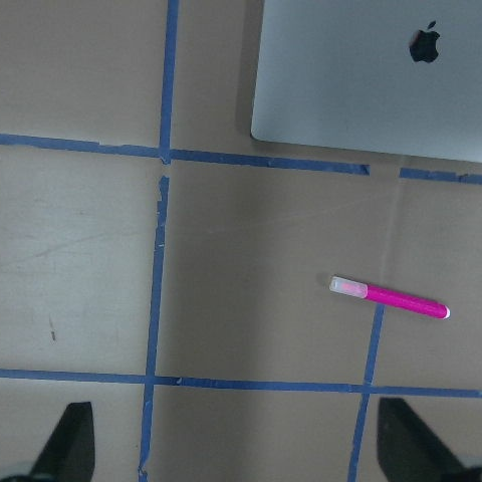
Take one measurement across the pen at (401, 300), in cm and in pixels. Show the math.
Real span ≈ 13.6 cm
Endpoints: (330, 282), (449, 313)
Span in pixels = sqrt((449 - 330)^2 + (313 - 282)^2) = 123 px
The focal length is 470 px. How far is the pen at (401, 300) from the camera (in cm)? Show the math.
Distance from the camera = focal length * real span / span in pixels = 470 * 13.6 / 123 = 52.0 cm
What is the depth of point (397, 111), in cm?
45.1
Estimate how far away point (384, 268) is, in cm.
49.4
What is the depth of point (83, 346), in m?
0.490
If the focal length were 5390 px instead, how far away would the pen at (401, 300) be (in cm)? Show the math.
Distance from the camera = focal length * real span / span in pixels = 5390 * 13.6 / 123 = 596.0 cm
